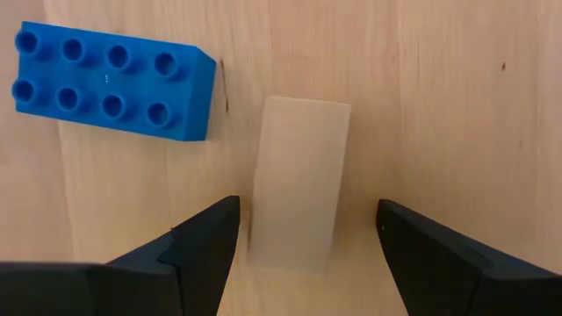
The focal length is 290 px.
Prompt: What's the camera depth reading for the tan block located at (299, 179)? No need to be exact.
Response: About 10 cm

Prompt: Say whether the point at (63, 248) sits closer to the lens than the blue block located at (111, 79) does. Reply YES or NO.
Response: NO

Prompt: Please determine how far apart the tan block located at (299, 179) and the blue block located at (111, 79) are. No need to be exact.
Response: About 7 cm

Prompt: Estimate depth: the point at (249, 240). No need to be exact.
Response: About 10 cm

Prompt: Find the depth of the point at (153, 123). No need to be exact.
Response: About 9 cm

Prompt: Farther one, the point at (417, 280) or the point at (388, 99)?
Response: The point at (388, 99)

Prompt: Taking 30 cm as the threshold, is the point at (101, 161) beyond it from the camera? Reply YES or NO.
Response: NO

